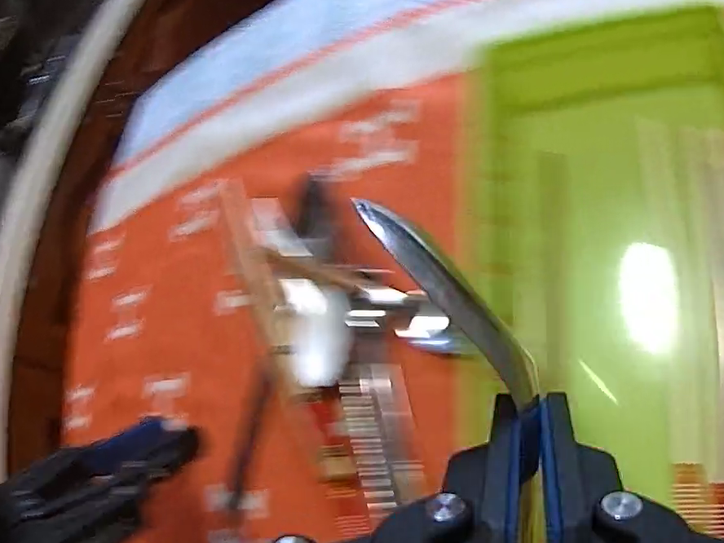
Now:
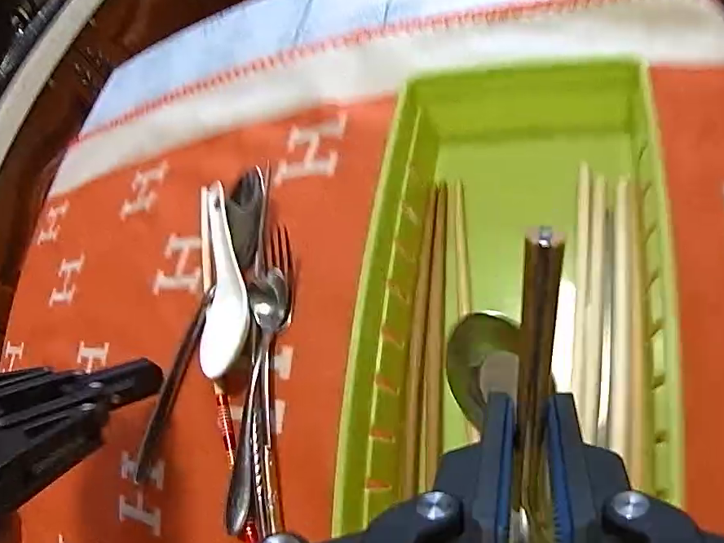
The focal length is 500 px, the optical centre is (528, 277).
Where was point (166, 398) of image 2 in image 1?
[257, 421]
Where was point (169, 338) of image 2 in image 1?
[250, 358]
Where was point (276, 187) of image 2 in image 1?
[347, 184]
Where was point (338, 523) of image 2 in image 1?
hidden
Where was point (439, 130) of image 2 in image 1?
[516, 101]
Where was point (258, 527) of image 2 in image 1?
hidden
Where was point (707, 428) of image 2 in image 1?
out of view
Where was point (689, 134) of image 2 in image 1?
out of view
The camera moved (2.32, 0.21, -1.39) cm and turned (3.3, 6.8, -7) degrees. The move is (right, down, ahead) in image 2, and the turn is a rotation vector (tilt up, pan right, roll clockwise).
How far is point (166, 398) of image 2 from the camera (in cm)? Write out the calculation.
Match in image 1: (257, 421)
Lens distortion: too large to triangulate
Depth: about 22.8 cm
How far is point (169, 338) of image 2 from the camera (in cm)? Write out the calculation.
Match in image 1: (250, 358)
Lens distortion: too large to triangulate
Depth: about 24.7 cm
